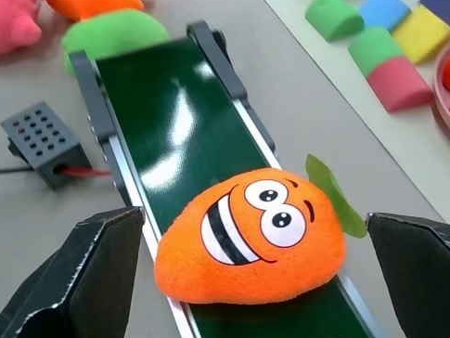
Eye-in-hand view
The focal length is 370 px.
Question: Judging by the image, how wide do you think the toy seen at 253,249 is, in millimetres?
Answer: The breadth of the toy seen at 253,249 is about 92 millimeters.

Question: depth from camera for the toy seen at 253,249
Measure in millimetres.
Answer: The camera is separated from the toy seen at 253,249 by 171 millimeters.

